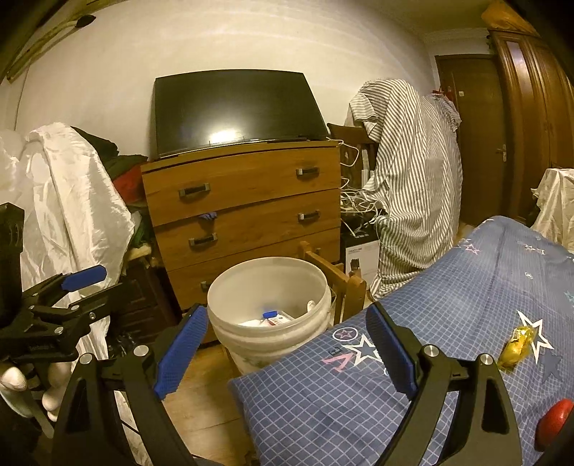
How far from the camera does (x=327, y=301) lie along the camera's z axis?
0.387m

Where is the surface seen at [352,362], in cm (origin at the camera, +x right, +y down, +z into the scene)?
(9.1, 16.0, 26.4)

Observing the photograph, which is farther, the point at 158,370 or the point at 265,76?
the point at 265,76

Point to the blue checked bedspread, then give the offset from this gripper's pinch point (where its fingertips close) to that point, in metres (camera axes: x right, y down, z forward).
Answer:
(448, 322), offset (0.300, 0.104, 0.182)

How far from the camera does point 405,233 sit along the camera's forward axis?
1086 mm

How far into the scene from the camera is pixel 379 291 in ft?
3.695

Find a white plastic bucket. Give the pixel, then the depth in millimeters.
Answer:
(251, 343), 316 millimeters

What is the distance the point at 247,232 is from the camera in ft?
2.645

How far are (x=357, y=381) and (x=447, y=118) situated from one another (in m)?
2.328

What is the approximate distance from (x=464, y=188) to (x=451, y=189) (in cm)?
87.0

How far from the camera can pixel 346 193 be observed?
1160mm

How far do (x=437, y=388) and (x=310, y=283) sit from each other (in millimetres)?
436

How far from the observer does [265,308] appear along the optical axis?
55.9cm

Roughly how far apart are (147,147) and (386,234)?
1.269 metres

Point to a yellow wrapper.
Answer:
[516,346]

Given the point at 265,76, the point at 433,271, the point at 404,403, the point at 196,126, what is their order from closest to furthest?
the point at 404,403
the point at 433,271
the point at 196,126
the point at 265,76

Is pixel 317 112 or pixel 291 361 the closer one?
pixel 291 361

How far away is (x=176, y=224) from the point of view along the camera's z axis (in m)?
0.678

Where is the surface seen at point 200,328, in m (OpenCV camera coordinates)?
(-0.044, 0.043, 0.104)

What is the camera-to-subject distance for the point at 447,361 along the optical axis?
6.2 cm
